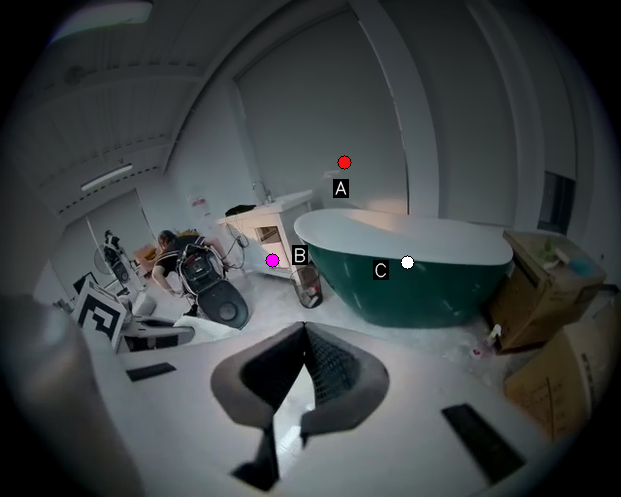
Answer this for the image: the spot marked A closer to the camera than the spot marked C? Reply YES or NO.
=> NO.
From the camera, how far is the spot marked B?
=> 1.264 meters.
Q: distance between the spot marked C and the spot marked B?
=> 1.029 meters.
